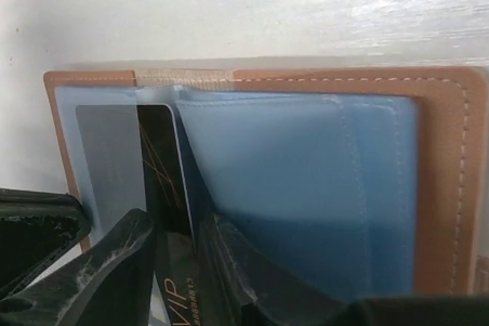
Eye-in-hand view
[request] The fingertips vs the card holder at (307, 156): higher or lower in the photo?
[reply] In the photo, the fingertips appear lower than the card holder at (307, 156).
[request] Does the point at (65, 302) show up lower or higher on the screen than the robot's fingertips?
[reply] The point at (65, 302) is lower in the image.
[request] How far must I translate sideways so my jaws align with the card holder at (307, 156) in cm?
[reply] Laterally, the card holder at (307, 156) lies away from the gripper tips by 3.4 cm to the right.
